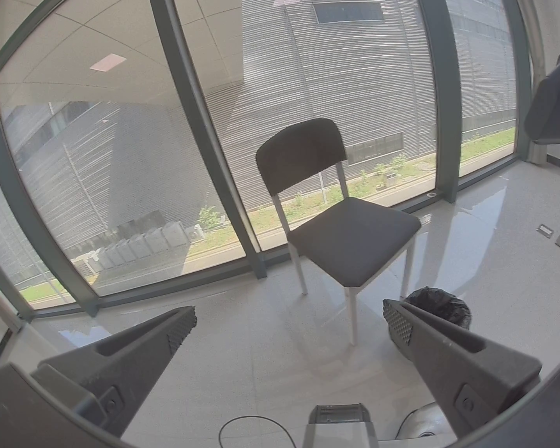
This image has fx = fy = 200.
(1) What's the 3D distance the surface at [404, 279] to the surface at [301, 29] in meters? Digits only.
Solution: 1.271
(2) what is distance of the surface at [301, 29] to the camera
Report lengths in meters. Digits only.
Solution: 0.715
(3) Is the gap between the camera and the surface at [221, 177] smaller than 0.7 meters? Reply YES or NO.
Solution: NO.
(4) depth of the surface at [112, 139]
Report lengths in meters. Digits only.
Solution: 0.810
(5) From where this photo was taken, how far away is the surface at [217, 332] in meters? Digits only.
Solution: 0.966
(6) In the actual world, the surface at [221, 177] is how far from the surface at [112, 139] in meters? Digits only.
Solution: 0.659
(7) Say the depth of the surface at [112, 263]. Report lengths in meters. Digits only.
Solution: 1.167
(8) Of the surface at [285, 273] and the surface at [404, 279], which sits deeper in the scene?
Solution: surface at [285, 273]
